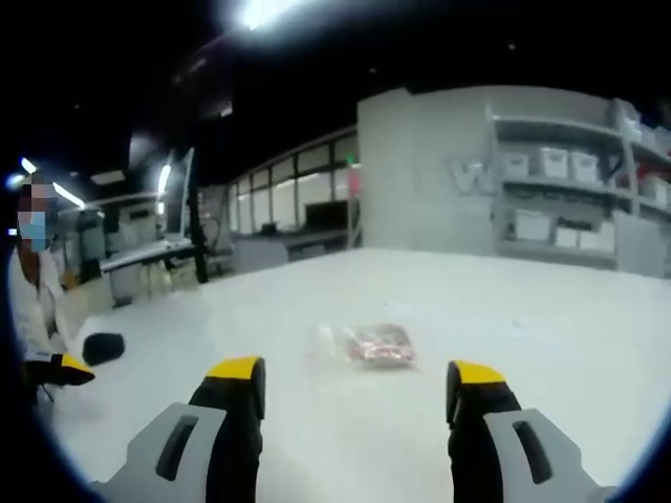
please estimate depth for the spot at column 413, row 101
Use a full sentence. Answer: Measured from the camera, the spot at column 413, row 101 is 2.21 m away.
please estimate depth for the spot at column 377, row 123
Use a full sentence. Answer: Measured from the camera, the spot at column 377, row 123 is 2.44 m away.
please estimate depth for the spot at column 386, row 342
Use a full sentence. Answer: Measured from the camera, the spot at column 386, row 342 is 0.24 m away.
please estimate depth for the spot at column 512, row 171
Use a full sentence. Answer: Measured from the camera, the spot at column 512, row 171 is 1.47 m away.
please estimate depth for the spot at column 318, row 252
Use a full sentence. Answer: Measured from the camera, the spot at column 318, row 252 is 2.49 m away.
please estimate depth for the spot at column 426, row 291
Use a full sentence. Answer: Measured from the camera, the spot at column 426, row 291 is 0.46 m away.
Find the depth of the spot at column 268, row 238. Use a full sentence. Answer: The spot at column 268, row 238 is at a depth of 2.28 m.
